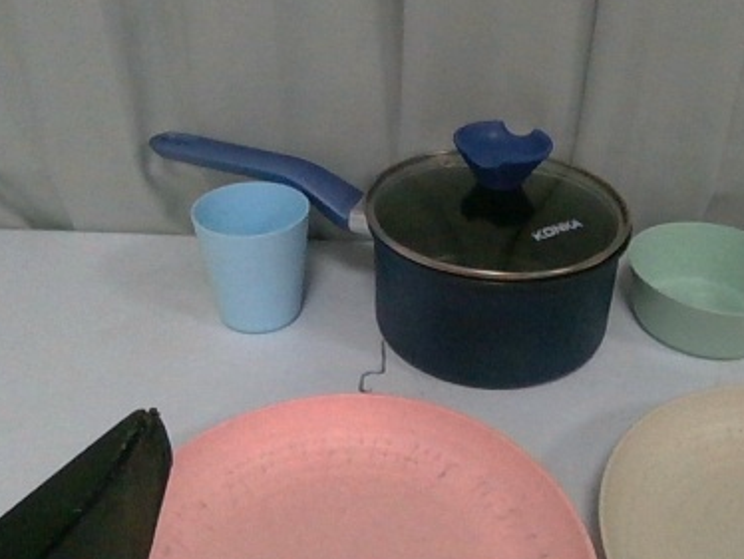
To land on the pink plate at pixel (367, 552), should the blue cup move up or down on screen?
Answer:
down
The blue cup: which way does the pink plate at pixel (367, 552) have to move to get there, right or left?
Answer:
left
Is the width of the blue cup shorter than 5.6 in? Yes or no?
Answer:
yes
